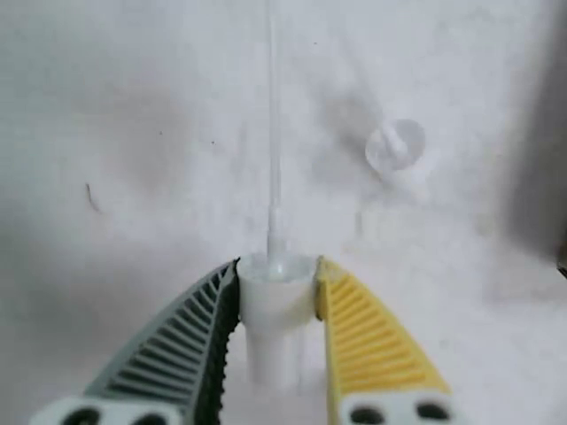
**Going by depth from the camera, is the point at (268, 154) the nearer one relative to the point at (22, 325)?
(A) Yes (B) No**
(A) Yes

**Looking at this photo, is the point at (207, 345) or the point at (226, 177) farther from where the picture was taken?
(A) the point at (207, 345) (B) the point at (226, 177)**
(B) the point at (226, 177)

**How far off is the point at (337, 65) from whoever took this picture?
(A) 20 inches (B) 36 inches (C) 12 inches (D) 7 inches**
(D) 7 inches

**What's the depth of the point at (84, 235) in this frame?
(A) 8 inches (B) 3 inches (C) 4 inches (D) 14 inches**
(A) 8 inches

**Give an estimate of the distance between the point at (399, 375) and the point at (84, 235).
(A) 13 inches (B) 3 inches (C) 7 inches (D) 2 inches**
(C) 7 inches

